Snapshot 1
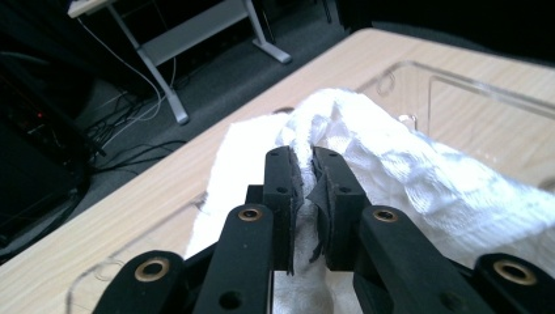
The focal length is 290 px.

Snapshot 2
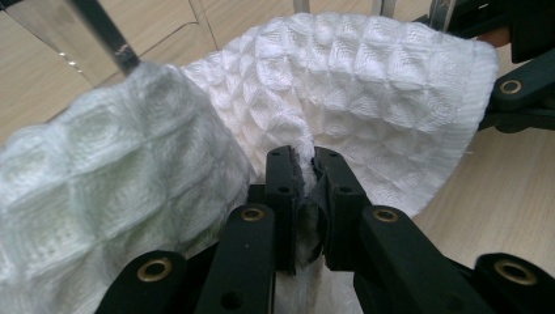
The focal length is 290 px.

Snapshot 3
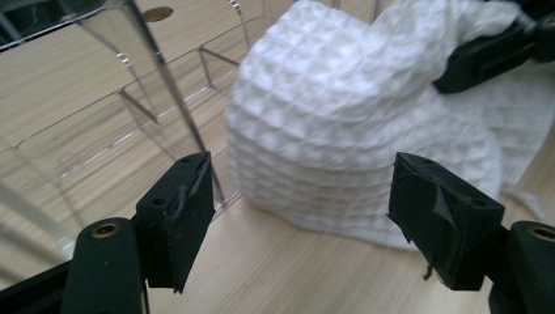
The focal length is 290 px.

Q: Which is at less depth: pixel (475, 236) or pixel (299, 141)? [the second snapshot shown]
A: Pixel (299, 141)
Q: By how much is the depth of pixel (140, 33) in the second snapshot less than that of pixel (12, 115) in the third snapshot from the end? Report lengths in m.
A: 1.26 metres
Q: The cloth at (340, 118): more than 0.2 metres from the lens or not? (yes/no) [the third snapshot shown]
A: No
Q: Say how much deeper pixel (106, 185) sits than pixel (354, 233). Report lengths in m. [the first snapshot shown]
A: Approximately 1.45 metres
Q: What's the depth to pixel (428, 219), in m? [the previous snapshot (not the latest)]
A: Approximately 0.14 metres
